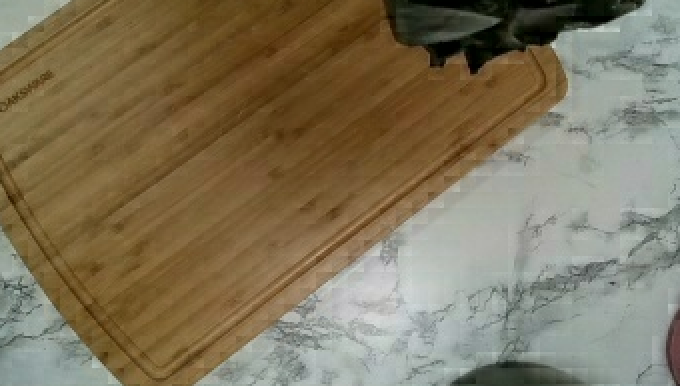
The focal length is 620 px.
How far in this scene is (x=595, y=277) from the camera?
1.536ft

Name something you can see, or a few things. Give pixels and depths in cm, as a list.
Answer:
- cutting board (247, 155): 46.8 cm

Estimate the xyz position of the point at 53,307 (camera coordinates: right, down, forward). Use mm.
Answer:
(-214, 85, 468)

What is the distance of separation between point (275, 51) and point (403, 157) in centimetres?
13.0

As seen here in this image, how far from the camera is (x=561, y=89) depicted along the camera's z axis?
0.47m

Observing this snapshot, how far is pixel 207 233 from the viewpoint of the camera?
0.46m

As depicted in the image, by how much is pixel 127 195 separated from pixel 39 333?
4.73 inches

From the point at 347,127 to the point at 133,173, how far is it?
0.17 metres

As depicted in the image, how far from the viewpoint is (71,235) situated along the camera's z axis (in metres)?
0.47

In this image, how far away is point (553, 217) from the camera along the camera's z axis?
47.4 centimetres

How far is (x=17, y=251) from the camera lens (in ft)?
1.54

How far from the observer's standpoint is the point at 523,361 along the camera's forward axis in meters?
0.46

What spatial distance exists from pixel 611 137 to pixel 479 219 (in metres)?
0.12

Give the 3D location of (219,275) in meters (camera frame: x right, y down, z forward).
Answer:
(-0.089, 0.060, 0.460)

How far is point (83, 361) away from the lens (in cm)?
46.5
